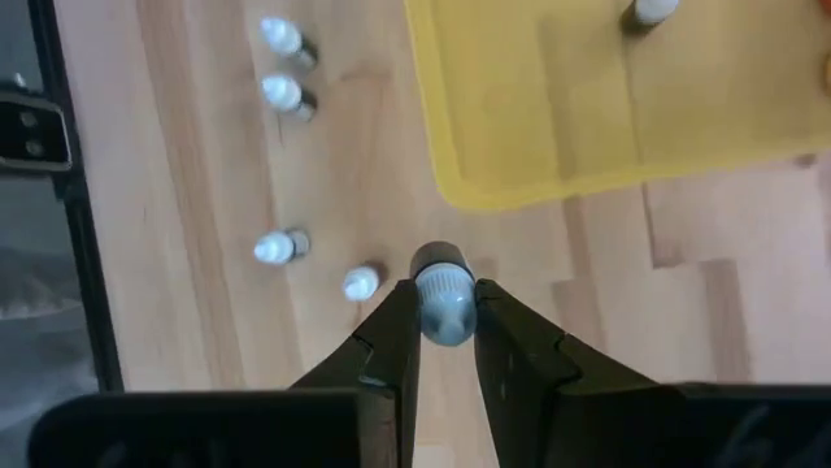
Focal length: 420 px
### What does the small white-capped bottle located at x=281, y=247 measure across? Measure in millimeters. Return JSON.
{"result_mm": 19}

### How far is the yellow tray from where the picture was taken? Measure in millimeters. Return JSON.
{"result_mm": 243}

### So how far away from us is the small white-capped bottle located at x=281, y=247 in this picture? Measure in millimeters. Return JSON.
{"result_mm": 237}

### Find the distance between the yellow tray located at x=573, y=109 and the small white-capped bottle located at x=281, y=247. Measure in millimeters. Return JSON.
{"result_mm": 185}

